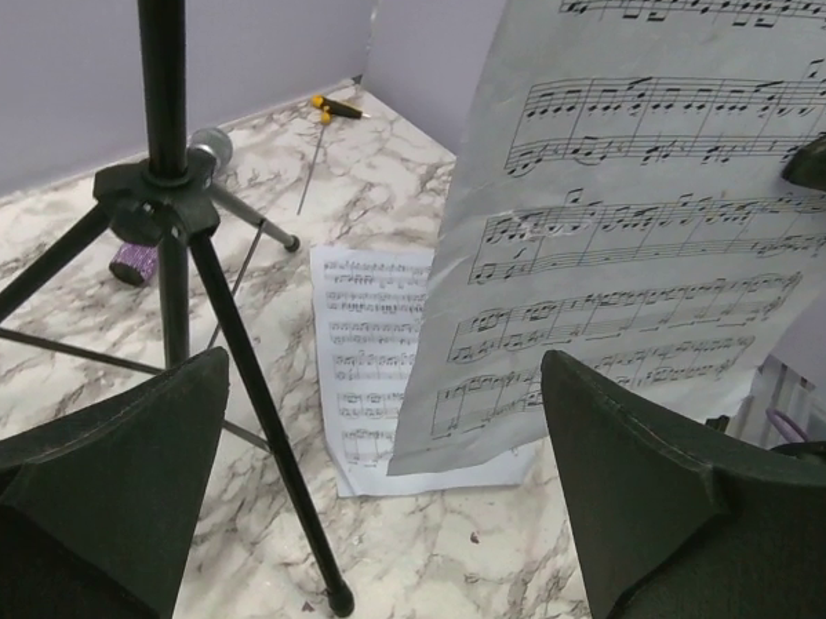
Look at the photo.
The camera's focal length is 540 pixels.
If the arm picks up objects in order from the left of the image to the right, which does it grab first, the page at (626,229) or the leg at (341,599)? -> the leg
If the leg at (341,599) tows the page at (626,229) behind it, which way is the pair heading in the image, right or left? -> left
